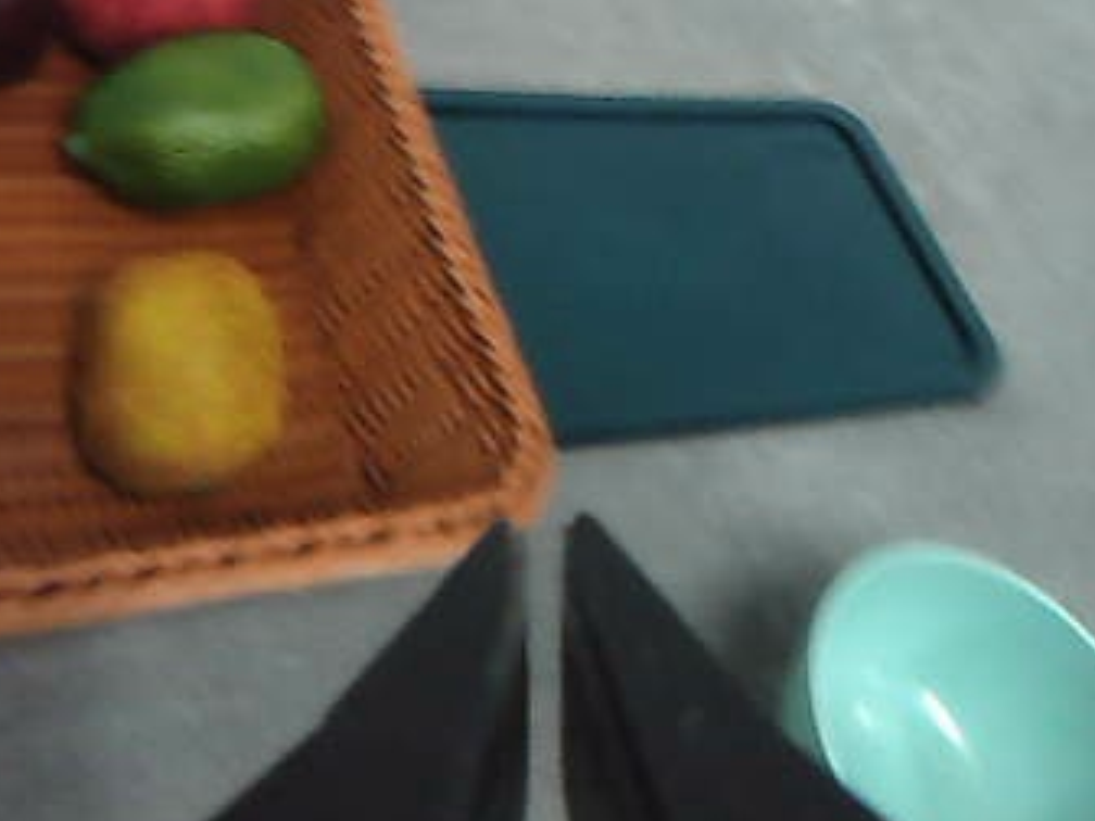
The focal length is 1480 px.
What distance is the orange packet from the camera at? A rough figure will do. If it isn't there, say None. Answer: None
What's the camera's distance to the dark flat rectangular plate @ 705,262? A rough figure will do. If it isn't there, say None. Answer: Roughly 59 cm.
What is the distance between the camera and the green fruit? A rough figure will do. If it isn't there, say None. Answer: Close to 46 cm.
